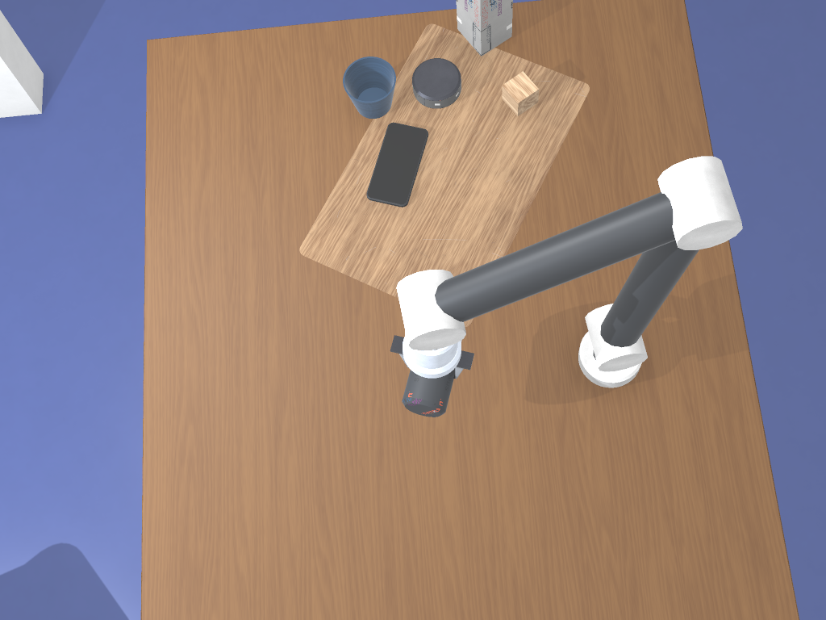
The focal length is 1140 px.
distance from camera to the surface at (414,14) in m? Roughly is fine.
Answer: 2.1
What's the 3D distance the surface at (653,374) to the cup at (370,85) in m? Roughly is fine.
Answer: 0.7
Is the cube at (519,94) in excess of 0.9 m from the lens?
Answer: Yep
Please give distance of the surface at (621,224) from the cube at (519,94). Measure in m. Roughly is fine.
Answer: 0.7
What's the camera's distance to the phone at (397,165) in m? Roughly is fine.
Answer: 1.9
